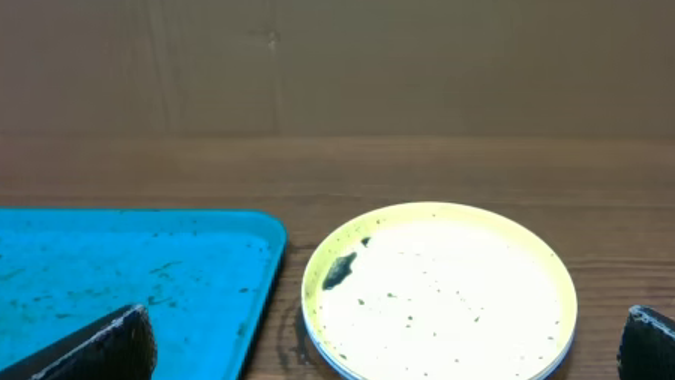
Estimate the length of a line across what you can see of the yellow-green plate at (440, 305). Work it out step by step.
True size ~ 17.6 cm
Edge pixels: (303, 308), (576, 308)
Size in the image = 576 - 303 = 273 px
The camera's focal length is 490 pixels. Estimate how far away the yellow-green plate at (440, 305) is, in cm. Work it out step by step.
Distance = focal length * true size / size in the image = 490 * 17.6 / 273 = 31.6 cm
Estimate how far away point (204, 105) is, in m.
0.624
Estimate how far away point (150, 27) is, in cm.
58.7
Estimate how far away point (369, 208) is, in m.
0.467
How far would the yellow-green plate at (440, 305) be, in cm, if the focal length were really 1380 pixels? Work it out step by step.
Distance = focal length * true size / size in the image = 1380 * 17.6 / 273 = 89.0 cm
